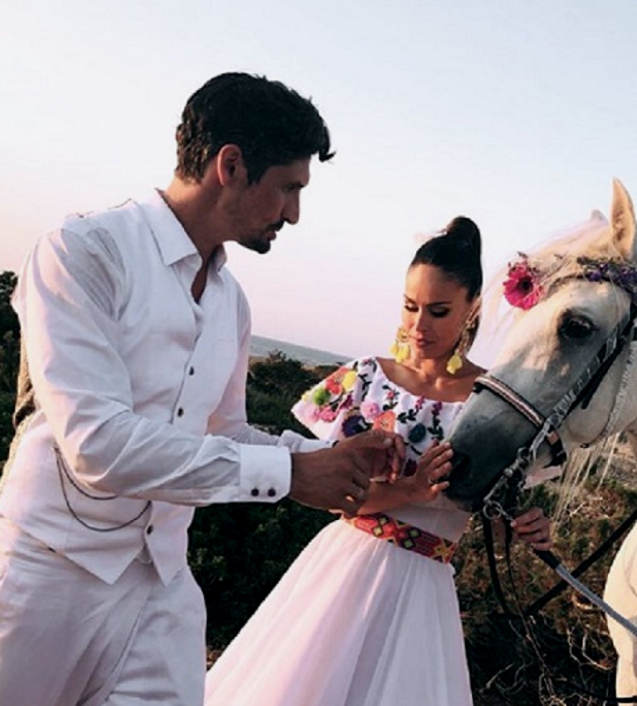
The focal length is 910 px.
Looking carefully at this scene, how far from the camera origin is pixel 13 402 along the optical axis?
320 inches

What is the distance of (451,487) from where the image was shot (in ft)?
8.38

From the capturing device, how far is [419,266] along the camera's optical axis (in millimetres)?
3096

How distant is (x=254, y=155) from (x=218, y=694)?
202 cm

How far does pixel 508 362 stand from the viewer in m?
2.59

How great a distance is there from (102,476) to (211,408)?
0.45m

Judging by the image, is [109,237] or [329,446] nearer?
[109,237]

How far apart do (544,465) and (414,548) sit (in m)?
0.63

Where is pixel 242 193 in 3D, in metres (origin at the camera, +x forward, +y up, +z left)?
(2.16, 0.38, 0.18)

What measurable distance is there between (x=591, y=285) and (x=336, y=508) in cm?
106

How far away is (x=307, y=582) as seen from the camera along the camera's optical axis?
3205mm

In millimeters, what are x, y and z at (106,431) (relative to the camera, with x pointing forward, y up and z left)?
(1781, -154, 416)

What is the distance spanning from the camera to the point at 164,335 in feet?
6.61

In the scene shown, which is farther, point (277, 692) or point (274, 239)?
point (277, 692)

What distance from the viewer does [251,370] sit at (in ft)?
47.8

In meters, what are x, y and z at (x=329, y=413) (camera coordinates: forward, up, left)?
(3.17, -0.21, -0.04)

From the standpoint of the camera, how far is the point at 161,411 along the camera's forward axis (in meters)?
2.03

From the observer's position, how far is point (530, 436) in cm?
252

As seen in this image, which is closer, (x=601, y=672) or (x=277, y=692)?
(x=277, y=692)

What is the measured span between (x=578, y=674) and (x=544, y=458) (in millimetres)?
3301

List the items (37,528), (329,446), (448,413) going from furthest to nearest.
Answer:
(448,413) → (329,446) → (37,528)

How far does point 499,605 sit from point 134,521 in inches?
162

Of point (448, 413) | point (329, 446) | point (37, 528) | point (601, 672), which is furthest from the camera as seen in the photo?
point (601, 672)
